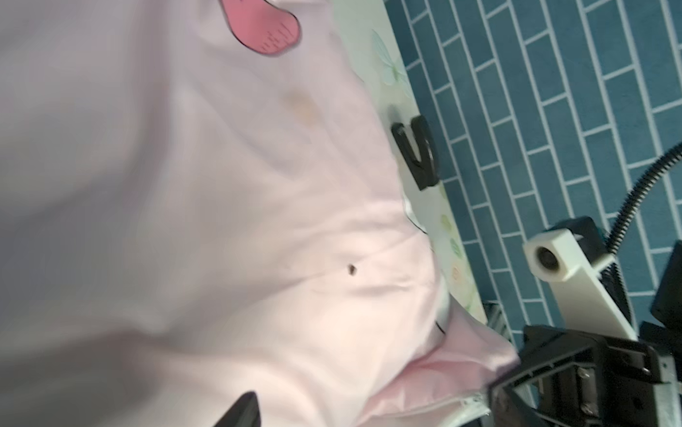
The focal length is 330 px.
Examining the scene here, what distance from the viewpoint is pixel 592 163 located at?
18.36 inches

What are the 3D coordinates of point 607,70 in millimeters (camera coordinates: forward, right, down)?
(419, 388, -194)

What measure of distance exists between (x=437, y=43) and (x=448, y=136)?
16.1 centimetres

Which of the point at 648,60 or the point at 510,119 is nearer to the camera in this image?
the point at 648,60

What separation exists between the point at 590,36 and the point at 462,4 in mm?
206

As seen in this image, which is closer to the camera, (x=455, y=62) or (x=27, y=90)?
(x=27, y=90)

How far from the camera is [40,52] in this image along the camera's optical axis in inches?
4.27

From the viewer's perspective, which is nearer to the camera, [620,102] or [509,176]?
[620,102]

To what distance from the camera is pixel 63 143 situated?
112mm

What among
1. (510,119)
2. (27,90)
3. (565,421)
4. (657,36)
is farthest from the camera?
(510,119)

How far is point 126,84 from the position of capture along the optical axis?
125 millimetres

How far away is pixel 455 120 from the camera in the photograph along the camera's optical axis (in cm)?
59.1

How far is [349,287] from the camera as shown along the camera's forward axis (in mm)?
169

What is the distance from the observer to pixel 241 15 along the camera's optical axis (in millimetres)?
165

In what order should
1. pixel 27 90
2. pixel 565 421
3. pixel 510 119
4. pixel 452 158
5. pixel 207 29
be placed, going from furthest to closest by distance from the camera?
pixel 452 158, pixel 510 119, pixel 565 421, pixel 207 29, pixel 27 90

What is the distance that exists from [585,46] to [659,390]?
0.45 m

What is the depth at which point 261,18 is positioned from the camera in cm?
17.5

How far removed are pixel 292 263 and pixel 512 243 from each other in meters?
0.56

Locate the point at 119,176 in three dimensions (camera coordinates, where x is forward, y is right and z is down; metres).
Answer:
(0.120, -0.074, -0.012)

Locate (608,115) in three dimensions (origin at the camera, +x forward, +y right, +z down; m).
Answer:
(0.434, 0.400, -0.136)

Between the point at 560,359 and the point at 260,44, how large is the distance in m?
0.26

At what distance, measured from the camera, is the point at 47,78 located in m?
0.11

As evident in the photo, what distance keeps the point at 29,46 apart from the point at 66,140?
27 millimetres
